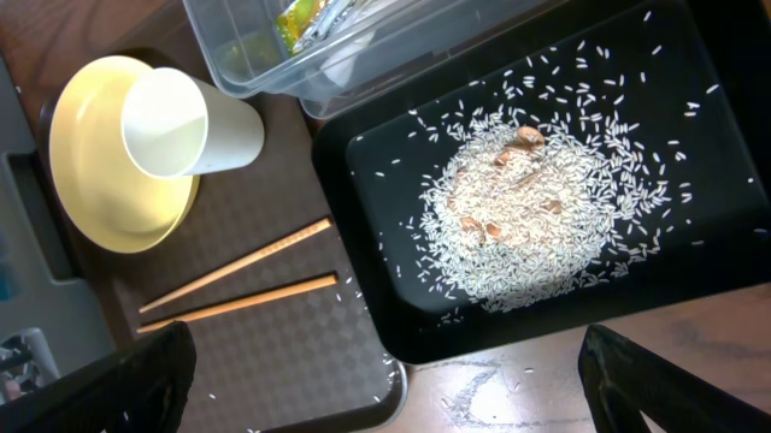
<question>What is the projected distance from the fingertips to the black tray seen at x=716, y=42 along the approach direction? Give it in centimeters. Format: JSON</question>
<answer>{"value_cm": 18.5}</answer>
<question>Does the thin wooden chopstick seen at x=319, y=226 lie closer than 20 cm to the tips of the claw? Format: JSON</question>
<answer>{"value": false}</answer>
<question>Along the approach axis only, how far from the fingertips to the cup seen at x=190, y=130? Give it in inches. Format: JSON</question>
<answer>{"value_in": 8.8}</answer>
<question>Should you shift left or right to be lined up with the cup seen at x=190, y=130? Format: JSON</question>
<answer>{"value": "left"}</answer>
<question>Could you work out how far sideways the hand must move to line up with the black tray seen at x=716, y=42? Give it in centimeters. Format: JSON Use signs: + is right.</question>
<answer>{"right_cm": 20.0}</answer>
